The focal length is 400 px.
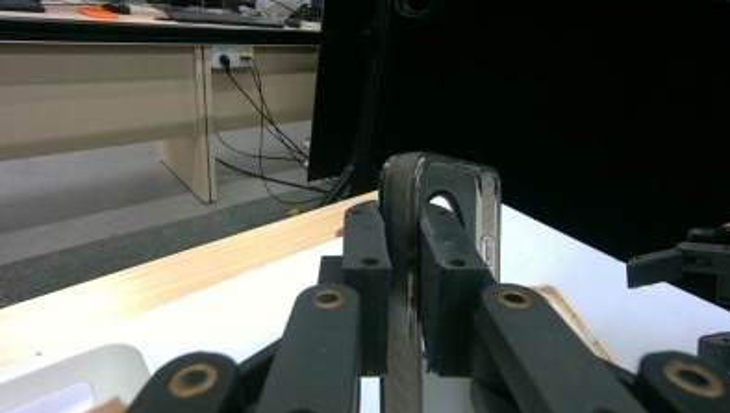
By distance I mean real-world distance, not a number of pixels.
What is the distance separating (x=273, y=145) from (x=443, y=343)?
2.121 m

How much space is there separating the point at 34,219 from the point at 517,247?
1778 millimetres

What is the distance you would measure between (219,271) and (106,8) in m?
1.385

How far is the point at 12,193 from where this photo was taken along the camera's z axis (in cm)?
166.1

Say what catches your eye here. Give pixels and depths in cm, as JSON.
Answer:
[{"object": "case", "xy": [402, 219], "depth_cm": 11.1}]

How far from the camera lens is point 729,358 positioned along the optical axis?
231 millimetres

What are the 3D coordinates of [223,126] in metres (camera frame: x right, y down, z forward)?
(-0.583, -0.328, 1.652)

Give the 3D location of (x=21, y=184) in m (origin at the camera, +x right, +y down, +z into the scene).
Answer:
(-1.493, -0.097, 1.725)

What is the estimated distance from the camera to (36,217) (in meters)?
1.544

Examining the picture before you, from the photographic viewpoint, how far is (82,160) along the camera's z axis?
6.522 feet

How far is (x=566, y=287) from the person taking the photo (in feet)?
1.552

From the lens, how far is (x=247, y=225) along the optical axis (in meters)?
1.675

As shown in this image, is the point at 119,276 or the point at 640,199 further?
the point at 640,199

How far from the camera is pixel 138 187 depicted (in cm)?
182.5

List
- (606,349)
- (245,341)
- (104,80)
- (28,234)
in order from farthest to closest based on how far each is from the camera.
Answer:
(28,234) → (104,80) → (606,349) → (245,341)

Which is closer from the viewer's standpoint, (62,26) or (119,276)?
(119,276)

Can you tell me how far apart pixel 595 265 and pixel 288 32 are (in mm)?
1124

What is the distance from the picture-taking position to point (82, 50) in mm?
1245
